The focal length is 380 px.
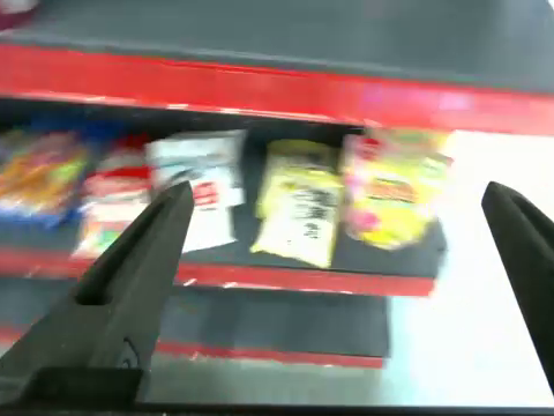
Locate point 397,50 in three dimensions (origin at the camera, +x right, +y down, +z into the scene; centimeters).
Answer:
(10.6, -13.8, 32.6)

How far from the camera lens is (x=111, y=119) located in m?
0.814

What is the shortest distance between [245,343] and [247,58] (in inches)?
33.42

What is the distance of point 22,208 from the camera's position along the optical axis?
2.319ft

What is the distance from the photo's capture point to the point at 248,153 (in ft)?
2.597

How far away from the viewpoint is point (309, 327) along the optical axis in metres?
1.028

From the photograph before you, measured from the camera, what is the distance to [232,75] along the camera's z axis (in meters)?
0.310

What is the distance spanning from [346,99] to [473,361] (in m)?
1.055

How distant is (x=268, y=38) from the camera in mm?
332

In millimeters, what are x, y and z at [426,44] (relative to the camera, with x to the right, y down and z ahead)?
(135, -147, 332)

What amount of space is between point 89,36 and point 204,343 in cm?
84.7

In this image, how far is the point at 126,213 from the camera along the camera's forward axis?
2.282 feet

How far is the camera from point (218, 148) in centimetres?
74.7

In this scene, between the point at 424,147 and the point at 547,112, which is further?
the point at 424,147

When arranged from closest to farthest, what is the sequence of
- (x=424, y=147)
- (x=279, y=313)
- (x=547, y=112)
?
(x=547, y=112) → (x=424, y=147) → (x=279, y=313)

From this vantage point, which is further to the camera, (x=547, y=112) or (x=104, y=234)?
(x=104, y=234)

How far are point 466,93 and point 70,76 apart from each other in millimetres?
327

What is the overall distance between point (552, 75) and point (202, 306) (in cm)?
94.5

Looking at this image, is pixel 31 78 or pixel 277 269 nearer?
pixel 31 78

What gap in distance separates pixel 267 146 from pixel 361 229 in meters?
0.278

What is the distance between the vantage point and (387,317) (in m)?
1.045

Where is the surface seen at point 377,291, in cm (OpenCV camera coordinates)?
(18.8, 15.6, 69.1)

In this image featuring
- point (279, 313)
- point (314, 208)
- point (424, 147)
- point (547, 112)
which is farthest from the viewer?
point (279, 313)
